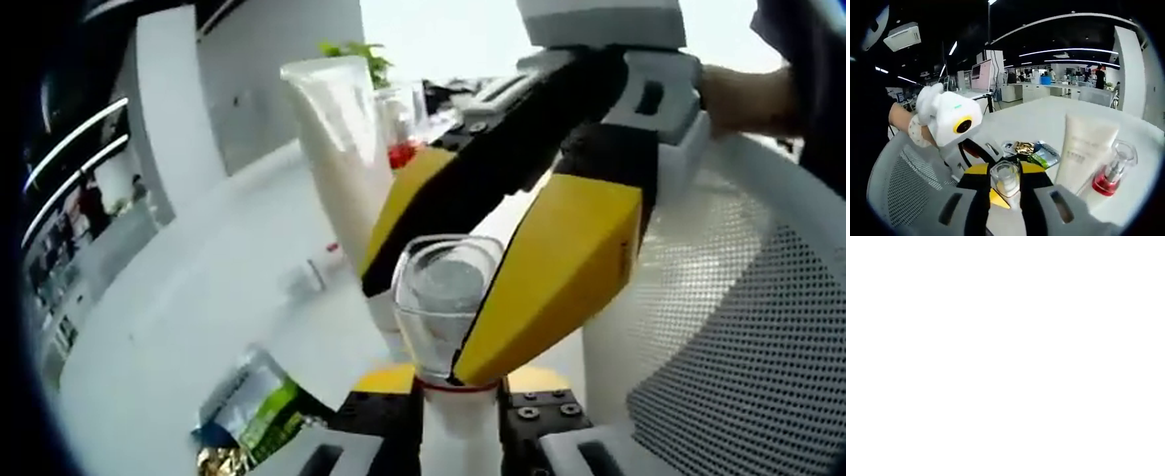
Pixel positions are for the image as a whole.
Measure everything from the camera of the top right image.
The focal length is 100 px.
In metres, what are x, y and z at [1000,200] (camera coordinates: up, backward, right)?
(-0.113, -0.107, -0.007)

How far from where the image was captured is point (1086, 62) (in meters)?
3.475

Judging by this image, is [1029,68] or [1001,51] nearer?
[1001,51]

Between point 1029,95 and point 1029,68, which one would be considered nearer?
point 1029,95

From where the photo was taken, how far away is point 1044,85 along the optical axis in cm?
252.3

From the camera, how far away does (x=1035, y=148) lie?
1.026 feet

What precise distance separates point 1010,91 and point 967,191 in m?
3.878

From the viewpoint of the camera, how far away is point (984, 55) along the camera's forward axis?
730mm

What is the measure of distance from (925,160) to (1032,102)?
0.845 meters

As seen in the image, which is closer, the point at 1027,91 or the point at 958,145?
the point at 958,145

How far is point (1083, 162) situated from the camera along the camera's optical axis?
0.077 metres

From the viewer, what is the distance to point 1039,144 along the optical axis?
0.329 metres

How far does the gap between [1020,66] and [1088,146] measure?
229.54 inches

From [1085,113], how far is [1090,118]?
0.653 meters

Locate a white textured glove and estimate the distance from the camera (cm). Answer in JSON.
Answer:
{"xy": [927, 102], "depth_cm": 9.4}

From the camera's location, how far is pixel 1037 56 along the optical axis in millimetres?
4661

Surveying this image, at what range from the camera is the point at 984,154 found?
150mm

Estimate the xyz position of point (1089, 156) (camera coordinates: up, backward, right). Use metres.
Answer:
(-0.039, -0.071, 0.083)
